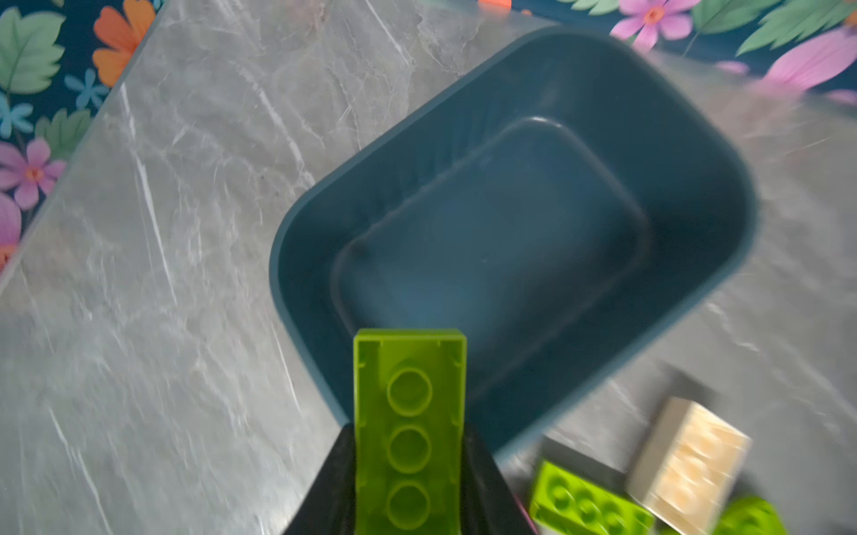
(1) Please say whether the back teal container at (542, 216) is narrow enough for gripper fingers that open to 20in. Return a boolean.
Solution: true
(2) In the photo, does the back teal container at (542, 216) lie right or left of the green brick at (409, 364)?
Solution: right
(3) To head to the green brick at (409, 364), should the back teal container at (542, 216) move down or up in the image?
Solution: down
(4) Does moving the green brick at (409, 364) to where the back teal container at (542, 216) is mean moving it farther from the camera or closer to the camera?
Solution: farther
